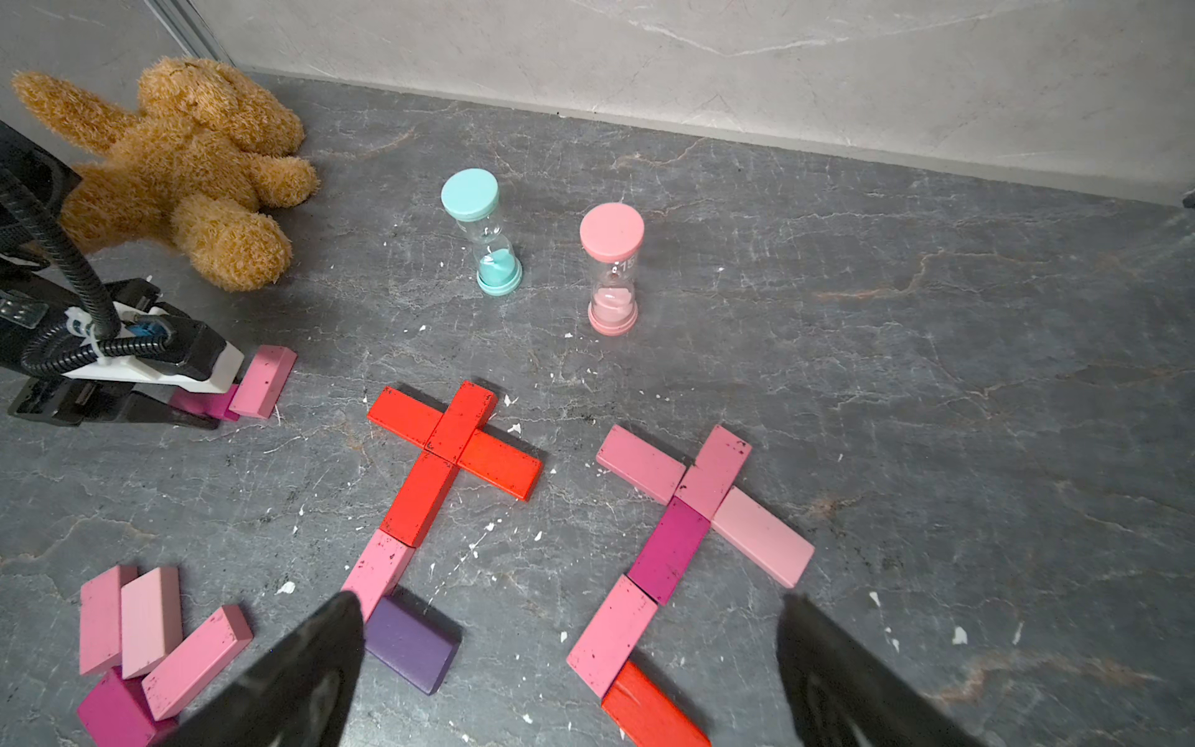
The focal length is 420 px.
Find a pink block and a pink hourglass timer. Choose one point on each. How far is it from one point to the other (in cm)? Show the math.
Pink block: pixel (209, 649), depth ≈ 28.4 cm
Pink hourglass timer: pixel (612, 224), depth ≈ 28.7 cm
Offset across the image ≈ 38.5 cm
Depth offset = 28.7 - 28.4 = 0.3 cm
Total distance = √(offset across the image² + depth offset²) = √(38.5² + 0.3²) = 38.5 cm
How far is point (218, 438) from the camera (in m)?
0.363
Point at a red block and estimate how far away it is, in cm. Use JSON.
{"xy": [412, 512], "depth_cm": 30.4}
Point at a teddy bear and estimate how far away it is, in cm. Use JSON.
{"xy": [196, 164], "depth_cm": 41.9}
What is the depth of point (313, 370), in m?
0.382
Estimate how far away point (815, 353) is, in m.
0.338
